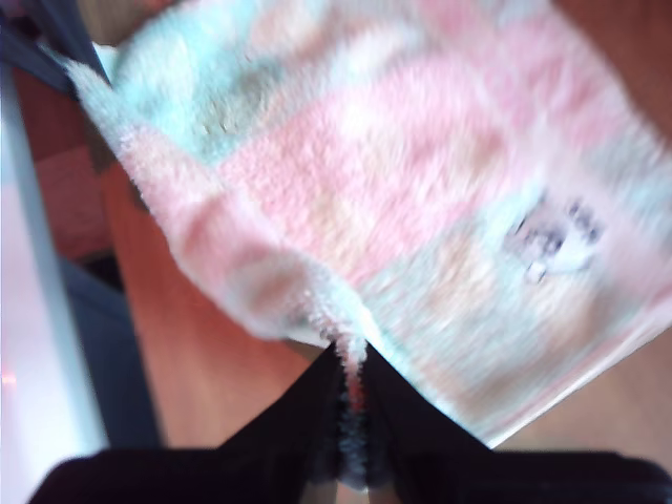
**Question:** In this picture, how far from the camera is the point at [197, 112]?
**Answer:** 8.6in

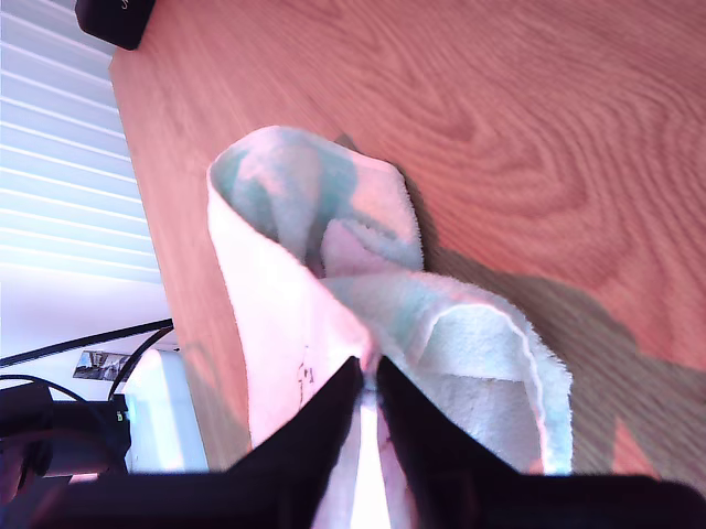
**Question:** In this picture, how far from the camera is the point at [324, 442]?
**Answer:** 3.4in

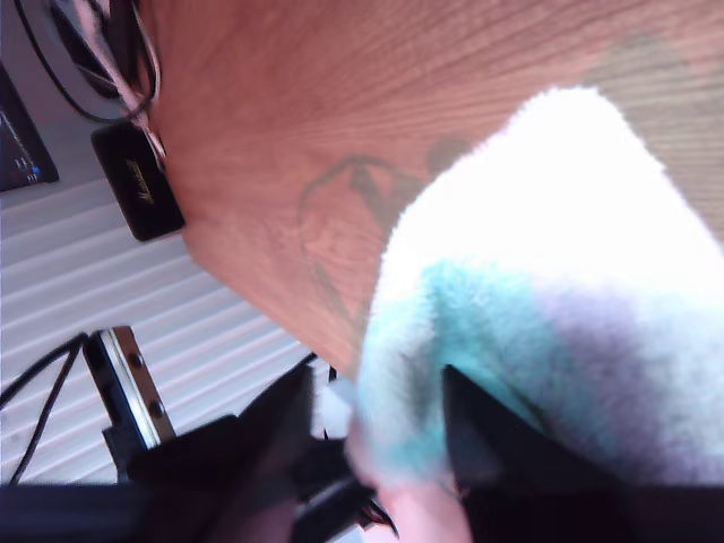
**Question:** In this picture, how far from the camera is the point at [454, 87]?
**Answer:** 5.8in

